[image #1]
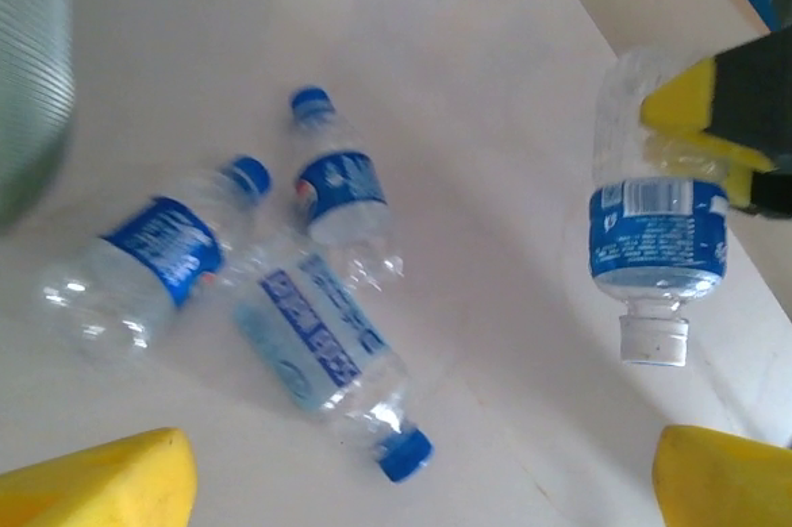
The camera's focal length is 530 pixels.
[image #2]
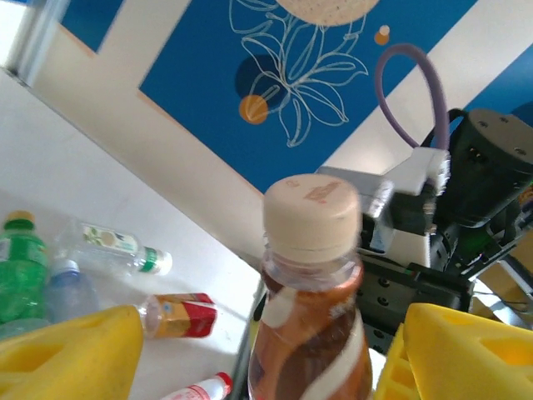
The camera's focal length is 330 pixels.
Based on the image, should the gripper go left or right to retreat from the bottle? right
